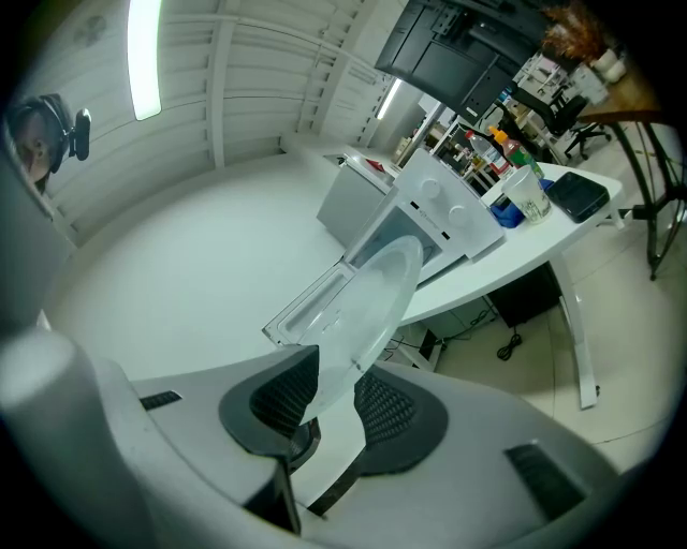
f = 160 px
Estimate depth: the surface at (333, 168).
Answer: about 65.5 in
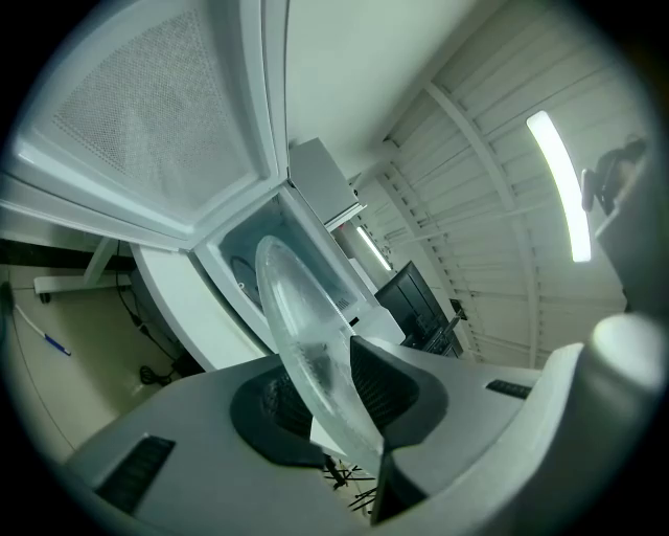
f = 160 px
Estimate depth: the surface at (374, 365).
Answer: about 3.0 in
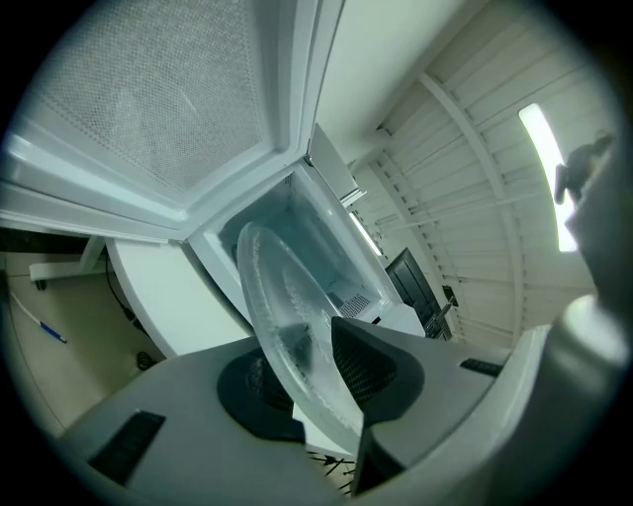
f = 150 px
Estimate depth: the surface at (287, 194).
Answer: about 12.9 in
